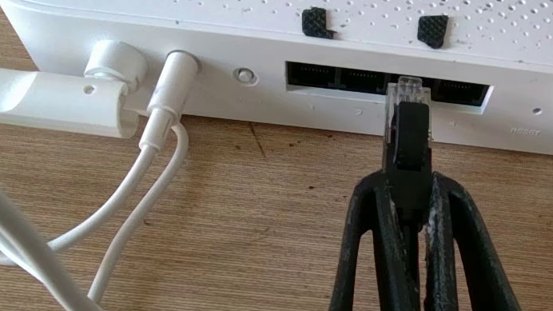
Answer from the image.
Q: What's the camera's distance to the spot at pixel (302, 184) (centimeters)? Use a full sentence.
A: The spot at pixel (302, 184) lies at roughly 14.8 centimeters from the camera.
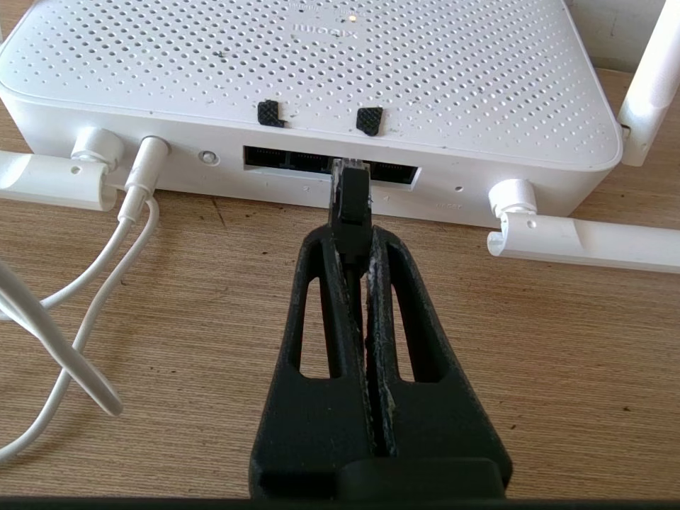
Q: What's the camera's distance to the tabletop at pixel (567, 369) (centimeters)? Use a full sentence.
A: The tabletop at pixel (567, 369) lies at roughly 14.5 centimeters from the camera.
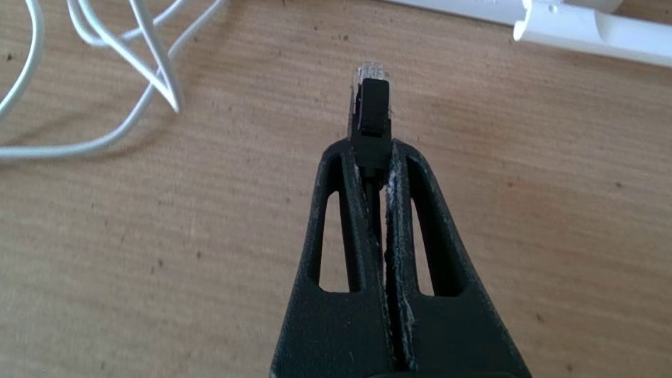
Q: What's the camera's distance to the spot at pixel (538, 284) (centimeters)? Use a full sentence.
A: The spot at pixel (538, 284) lies at roughly 13.8 centimeters from the camera.
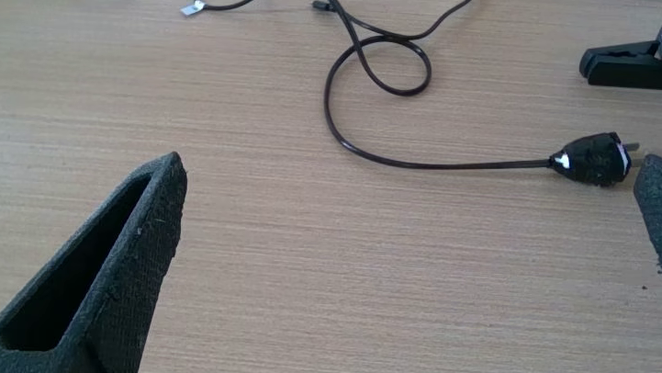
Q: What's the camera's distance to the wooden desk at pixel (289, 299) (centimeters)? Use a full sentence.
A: The wooden desk at pixel (289, 299) lies at roughly 29.6 centimeters from the camera.
